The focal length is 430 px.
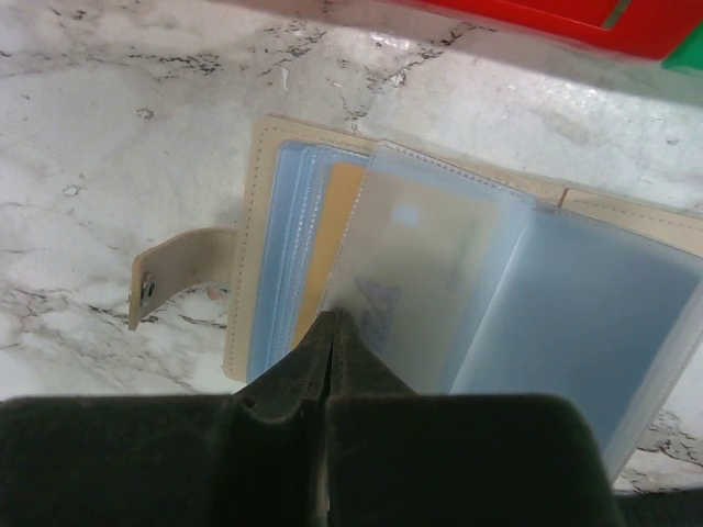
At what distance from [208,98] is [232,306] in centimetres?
7.6

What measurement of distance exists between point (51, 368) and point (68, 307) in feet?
0.115

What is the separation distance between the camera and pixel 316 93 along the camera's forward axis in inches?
5.44

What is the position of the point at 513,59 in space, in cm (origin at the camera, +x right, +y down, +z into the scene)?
(4.7, -6.2, 12.8)

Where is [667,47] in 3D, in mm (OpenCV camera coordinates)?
(68, -47, 92)

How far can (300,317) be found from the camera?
0.536 ft

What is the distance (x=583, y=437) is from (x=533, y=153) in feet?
0.396

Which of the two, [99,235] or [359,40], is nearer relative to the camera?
[359,40]

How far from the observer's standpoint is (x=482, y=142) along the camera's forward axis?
13.6 cm

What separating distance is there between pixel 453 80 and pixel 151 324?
5.76 inches

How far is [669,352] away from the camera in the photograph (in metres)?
0.128

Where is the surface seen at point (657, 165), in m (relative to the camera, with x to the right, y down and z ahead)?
(0.093, -0.031, 0.131)

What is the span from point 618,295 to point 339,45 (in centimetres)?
11.5

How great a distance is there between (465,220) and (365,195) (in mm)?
34

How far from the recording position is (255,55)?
0.137 m

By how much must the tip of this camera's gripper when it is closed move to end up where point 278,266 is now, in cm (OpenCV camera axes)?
(-2.2, -2.0, 0.9)

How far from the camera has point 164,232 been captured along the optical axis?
0.530 feet

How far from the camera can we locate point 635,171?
13.3 centimetres

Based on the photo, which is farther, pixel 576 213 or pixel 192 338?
pixel 192 338

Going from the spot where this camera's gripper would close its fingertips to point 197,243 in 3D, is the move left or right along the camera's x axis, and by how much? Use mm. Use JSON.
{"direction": "left", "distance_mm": 48}

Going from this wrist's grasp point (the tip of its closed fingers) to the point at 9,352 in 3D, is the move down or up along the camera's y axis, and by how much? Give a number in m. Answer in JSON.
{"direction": "down", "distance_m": 0.020}

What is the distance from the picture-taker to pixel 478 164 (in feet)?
0.454

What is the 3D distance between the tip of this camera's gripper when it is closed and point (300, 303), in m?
0.020

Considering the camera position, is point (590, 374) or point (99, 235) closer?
point (590, 374)

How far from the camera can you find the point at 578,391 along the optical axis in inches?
5.64
